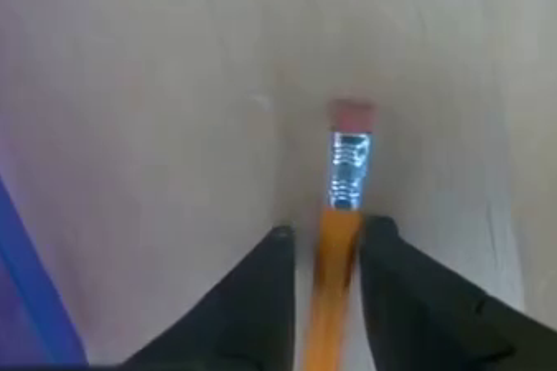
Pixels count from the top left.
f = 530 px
1. Find an orange pencil and give the pixel.
(327, 305)
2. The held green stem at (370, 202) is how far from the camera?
Held green stem not visible
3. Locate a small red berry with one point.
Not found
